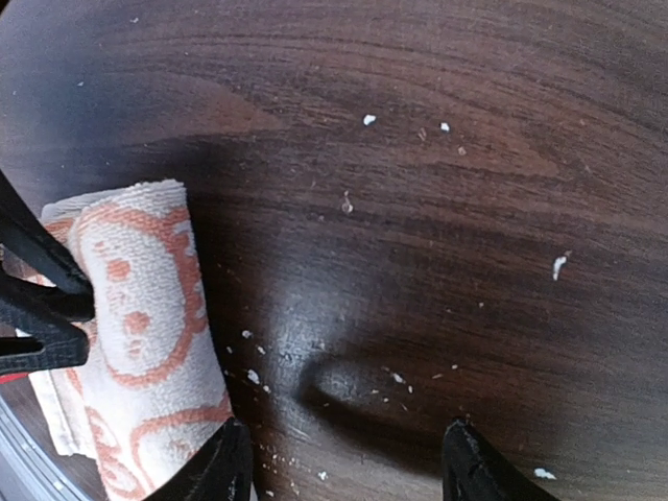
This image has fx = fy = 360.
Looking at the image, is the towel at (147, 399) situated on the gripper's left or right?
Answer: Left.
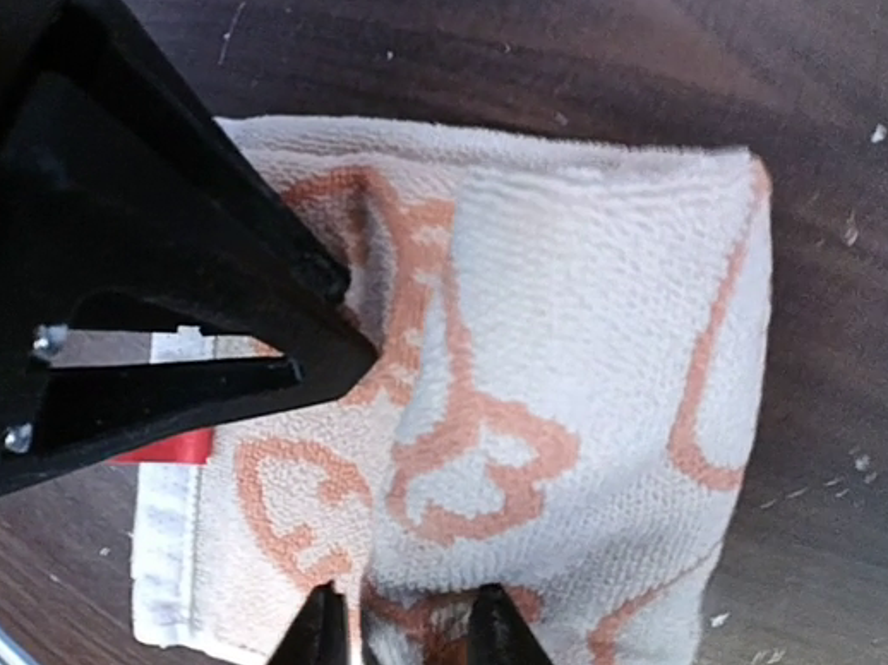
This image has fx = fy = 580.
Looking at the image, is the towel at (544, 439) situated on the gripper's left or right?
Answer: Right.
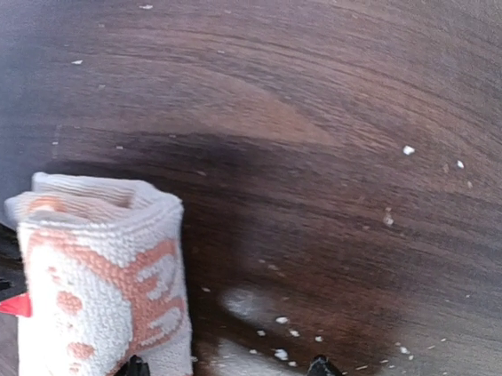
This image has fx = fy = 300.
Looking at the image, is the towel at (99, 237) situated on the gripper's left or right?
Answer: Left.
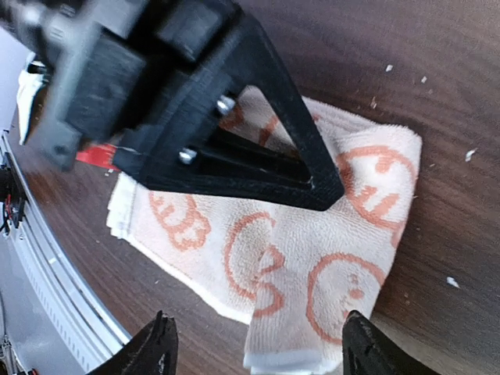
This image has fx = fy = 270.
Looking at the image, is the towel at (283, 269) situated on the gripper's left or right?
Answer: Right.
